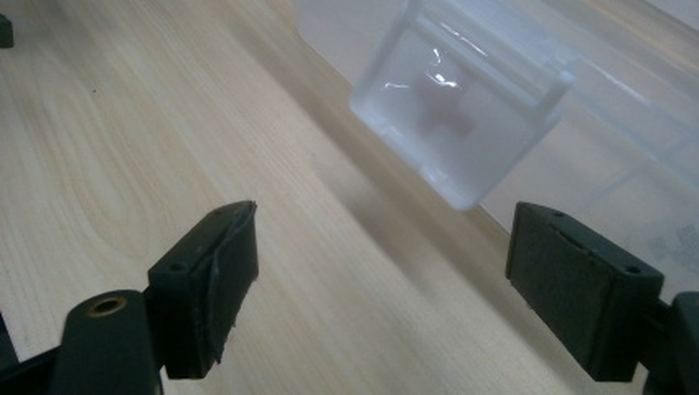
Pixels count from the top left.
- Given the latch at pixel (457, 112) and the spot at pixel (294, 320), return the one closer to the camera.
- the latch at pixel (457, 112)
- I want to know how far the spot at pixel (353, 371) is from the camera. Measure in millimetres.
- about 157 millimetres
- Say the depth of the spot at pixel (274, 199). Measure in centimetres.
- about 19 centimetres
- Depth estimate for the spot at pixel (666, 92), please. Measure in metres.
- about 0.23 metres
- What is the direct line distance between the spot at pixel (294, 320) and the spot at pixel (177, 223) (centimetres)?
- about 8 centimetres
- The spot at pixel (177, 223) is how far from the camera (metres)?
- about 0.18 metres
